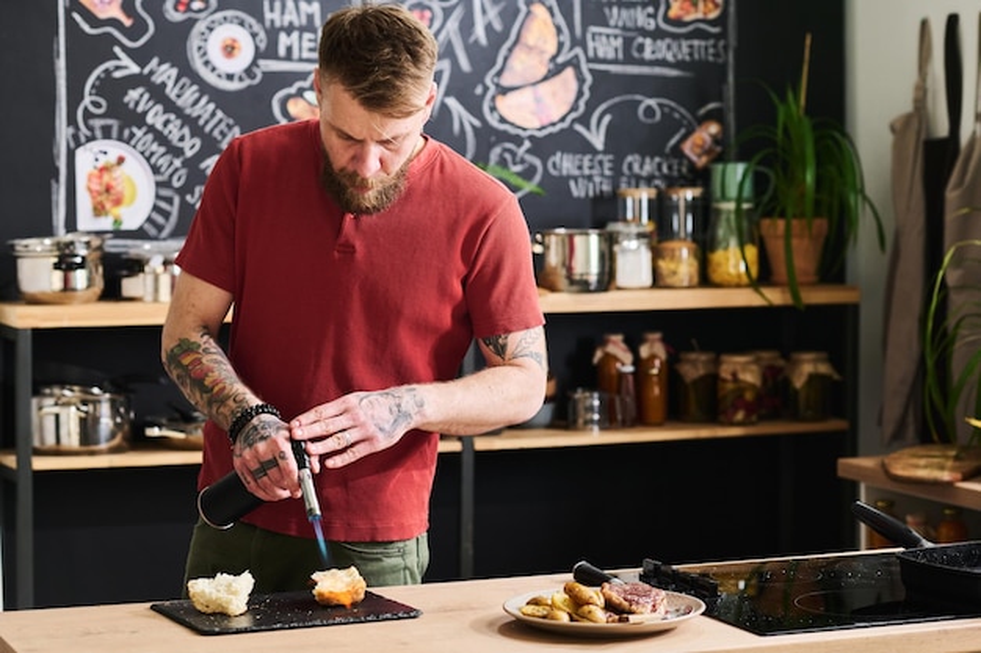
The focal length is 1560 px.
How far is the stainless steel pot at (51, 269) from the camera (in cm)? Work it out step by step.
Opposite edges: (15, 267), (103, 267)
Real size ≈ 22.9 cm
Size in the image = 103 - 15 = 88 px
Depth = focal length × real size / size in the image = 1560 × 22.9 / 88 = 406.0 cm
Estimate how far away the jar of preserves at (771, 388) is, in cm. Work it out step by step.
Opposite edges: (768, 350), (777, 418)
Real size ≈ 21.5 cm
Size in the image = √((777 - 768)² + (418 - 350)²) = 69 px
Depth = focal length × real size / size in the image = 1560 × 21.5 / 69 = 486.1 cm
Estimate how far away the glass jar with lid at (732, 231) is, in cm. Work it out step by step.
Opposite edges: (733, 161), (732, 287)
Real size ≈ 38.4 cm
Size in the image = √((733 - 732)² + (287 - 161)²) = 126 px
Depth = focal length × real size / size in the image = 1560 × 38.4 / 126 = 475.4 cm
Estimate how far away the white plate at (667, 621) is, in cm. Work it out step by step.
Opposite edges: (503, 610), (699, 615)
Real size ≈ 26.6 cm
Size in the image = √((699 - 503)² + (615 - 610)²) = 196 px
Depth = focal length × real size / size in the image = 1560 × 26.6 / 196 = 211.7 cm
